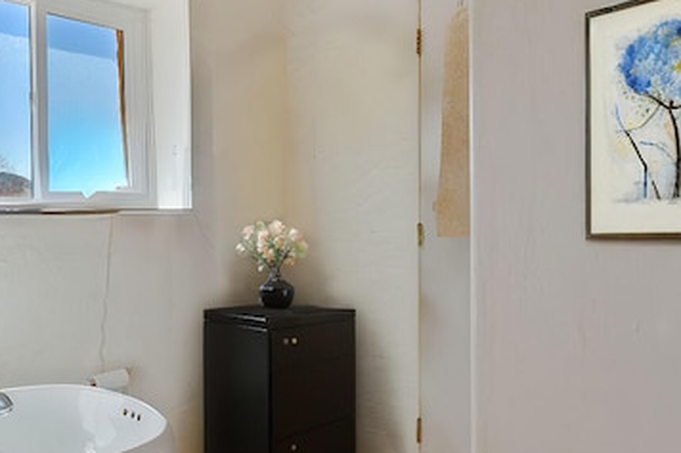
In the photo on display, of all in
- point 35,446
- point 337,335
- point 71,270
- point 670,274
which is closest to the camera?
point 670,274

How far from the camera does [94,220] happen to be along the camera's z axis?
2033 millimetres

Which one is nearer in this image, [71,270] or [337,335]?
[71,270]

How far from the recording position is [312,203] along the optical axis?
8.67 feet

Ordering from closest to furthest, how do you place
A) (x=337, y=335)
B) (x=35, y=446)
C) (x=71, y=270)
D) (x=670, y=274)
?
(x=670, y=274)
(x=35, y=446)
(x=71, y=270)
(x=337, y=335)

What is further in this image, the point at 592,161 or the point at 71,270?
the point at 71,270

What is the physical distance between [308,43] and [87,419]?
1.81 m

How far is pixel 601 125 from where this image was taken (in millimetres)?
1237

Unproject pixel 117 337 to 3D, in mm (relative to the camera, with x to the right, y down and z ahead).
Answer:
(-819, 406, 2081)

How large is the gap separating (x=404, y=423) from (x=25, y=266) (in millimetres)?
1546

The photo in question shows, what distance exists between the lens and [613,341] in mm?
1207

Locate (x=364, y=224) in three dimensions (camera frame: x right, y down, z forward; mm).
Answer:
(89, -5, 2500)

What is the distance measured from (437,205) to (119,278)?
1.17 m

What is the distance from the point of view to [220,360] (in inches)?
88.5

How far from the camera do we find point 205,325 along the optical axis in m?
2.33

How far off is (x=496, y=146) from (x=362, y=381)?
1.45 m

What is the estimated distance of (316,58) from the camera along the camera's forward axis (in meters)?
2.63

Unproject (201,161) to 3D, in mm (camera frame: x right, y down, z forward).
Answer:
(-565, -260, 2349)

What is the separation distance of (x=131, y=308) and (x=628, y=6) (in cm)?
176

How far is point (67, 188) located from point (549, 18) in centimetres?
165

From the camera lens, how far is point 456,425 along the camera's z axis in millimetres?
2261

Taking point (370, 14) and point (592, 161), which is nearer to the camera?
point (592, 161)

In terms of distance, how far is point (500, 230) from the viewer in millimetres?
1352
